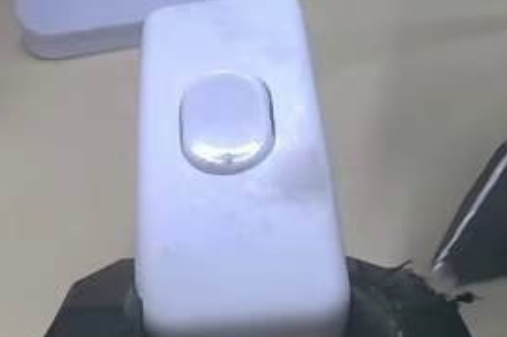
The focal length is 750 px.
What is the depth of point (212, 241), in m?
0.09
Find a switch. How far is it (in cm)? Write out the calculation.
Pixel: (232, 166)
Edge pixels: (179, 122), (274, 122)
Size in the image = 274 - 179 = 95 px
True size ≈ 1.1 cm
Depth = focal length · true size / size in the image = 750 · 1.1 / 95 = 8.7 cm
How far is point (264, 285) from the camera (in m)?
0.08
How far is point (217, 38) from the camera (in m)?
0.10
